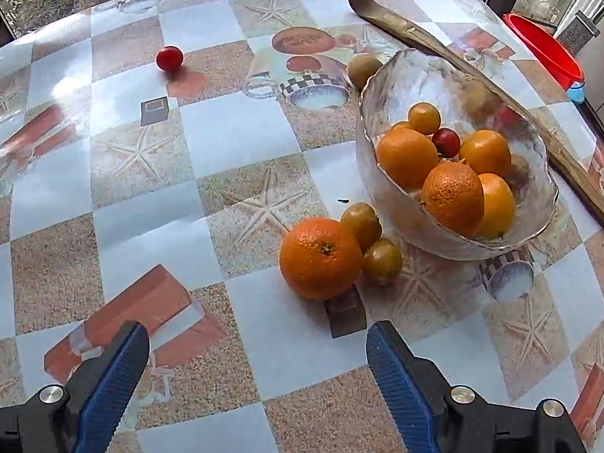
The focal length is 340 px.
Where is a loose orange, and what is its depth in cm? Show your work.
Position in the image: (321, 257)
Edge pixels: (299, 222), (341, 294)
Apparent span = sqrt((341 - 299)^2 + (294 - 222)^2) = 83 px
Real span ≈ 3.9 cm
Depth = focal length * real span / apparent span = 340 * 3.9 / 83 = 16.0 cm
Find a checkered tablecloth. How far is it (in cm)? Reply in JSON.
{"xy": [197, 131], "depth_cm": 21.2}
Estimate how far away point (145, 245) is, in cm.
18.2
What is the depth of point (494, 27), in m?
0.270
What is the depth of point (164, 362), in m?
0.158
